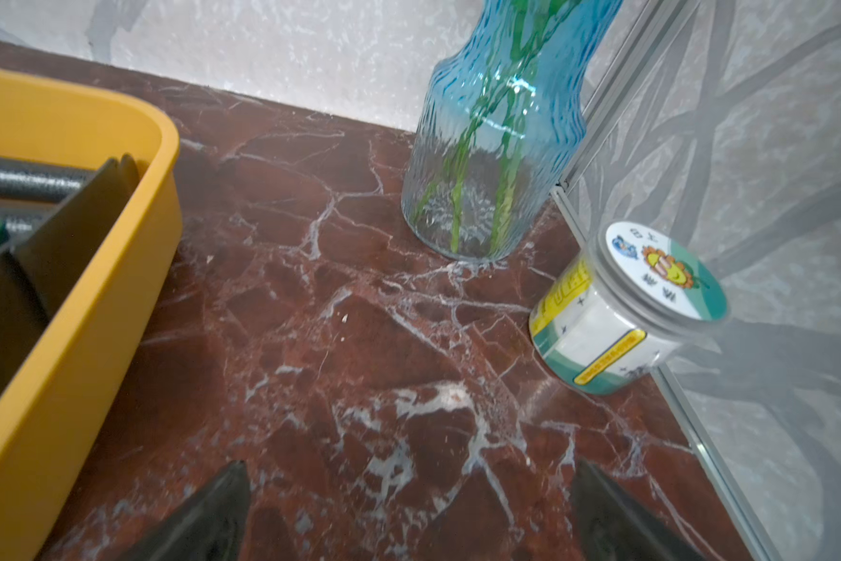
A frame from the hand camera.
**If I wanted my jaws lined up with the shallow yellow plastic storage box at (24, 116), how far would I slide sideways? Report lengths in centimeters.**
left: 23.2 cm

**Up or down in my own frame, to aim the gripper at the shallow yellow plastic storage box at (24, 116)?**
up

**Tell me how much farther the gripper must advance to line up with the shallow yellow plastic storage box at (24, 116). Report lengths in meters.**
0.151 m

